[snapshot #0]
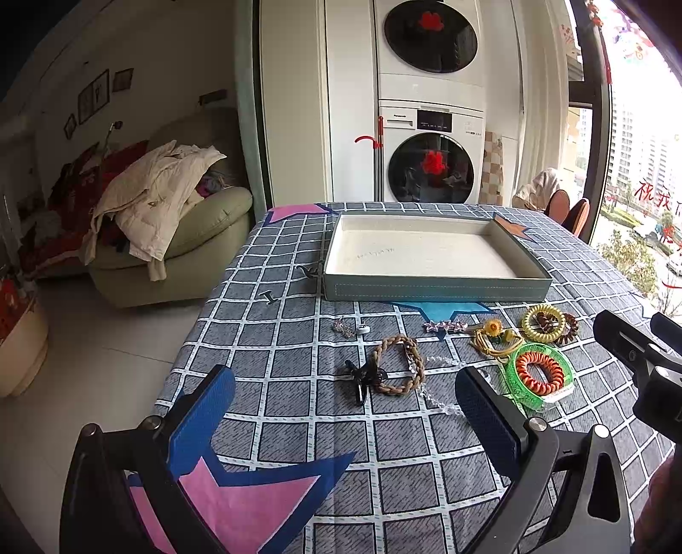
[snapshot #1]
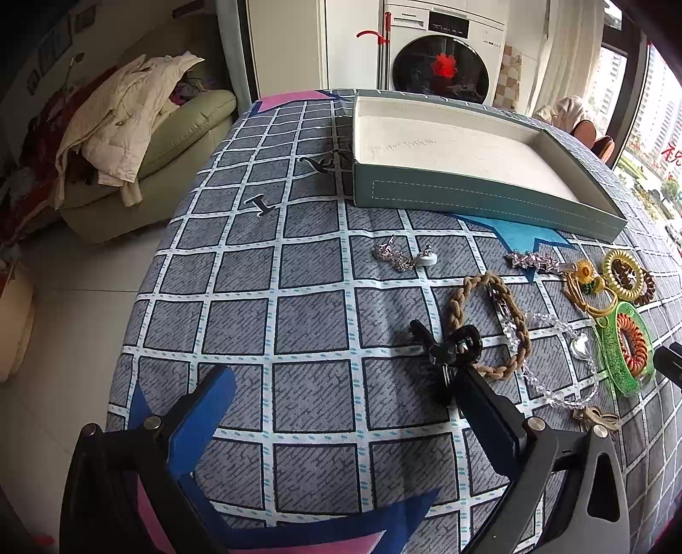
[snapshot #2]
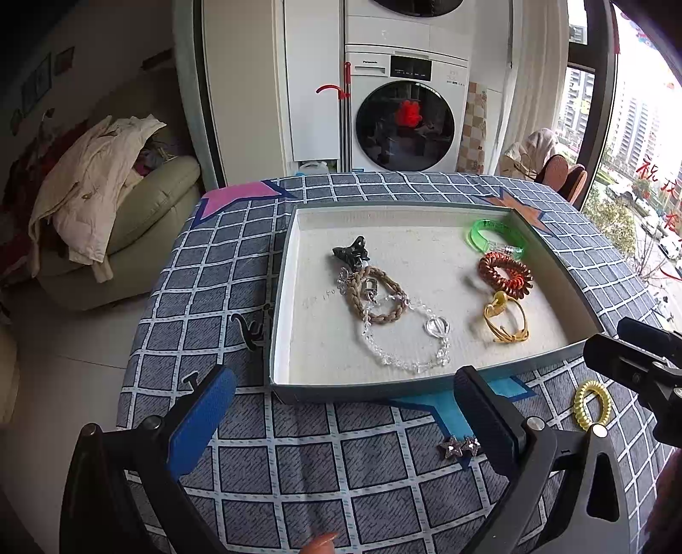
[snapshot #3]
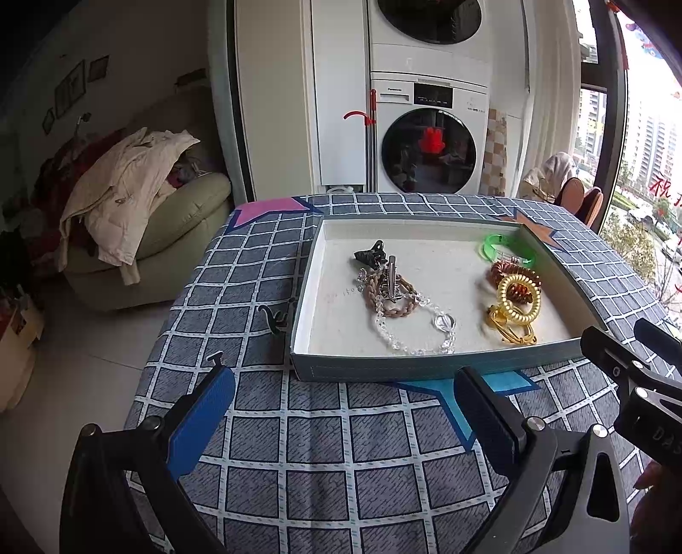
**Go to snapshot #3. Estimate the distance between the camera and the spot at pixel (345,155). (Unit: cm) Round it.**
Around 121 cm.

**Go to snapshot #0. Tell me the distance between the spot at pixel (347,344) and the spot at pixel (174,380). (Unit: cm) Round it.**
Around 18 cm.

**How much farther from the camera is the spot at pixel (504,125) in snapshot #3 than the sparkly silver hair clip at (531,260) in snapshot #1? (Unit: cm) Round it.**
88 cm.

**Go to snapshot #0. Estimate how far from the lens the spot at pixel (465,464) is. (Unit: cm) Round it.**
Around 14 cm.

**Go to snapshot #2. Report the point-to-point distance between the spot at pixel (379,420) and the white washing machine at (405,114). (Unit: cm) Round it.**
Around 128 cm.

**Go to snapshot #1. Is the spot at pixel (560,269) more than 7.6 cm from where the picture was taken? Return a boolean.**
True

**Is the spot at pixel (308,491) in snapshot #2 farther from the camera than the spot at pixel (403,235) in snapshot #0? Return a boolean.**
False

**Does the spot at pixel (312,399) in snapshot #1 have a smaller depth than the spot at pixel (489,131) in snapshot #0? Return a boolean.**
True

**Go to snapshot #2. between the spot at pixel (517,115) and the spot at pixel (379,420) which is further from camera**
The spot at pixel (517,115).

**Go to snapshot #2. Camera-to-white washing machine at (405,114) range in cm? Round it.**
Around 101 cm.

